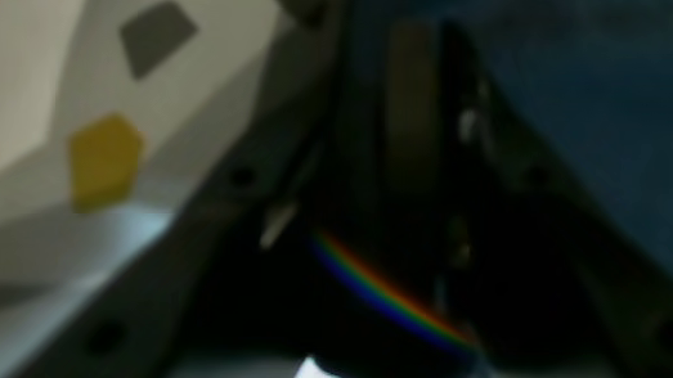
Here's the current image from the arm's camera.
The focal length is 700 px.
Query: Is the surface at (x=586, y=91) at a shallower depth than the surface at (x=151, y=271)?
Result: nope
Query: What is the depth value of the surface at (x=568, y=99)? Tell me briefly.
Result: Somewhere near 136 mm.
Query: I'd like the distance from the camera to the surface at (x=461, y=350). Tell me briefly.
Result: I'd estimate 104 mm.
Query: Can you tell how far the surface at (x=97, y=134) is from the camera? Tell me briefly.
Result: 108 mm or so.
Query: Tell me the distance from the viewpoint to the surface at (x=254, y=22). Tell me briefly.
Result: Approximately 116 mm.
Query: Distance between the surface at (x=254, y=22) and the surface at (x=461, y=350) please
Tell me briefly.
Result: Roughly 61 mm in a straight line.
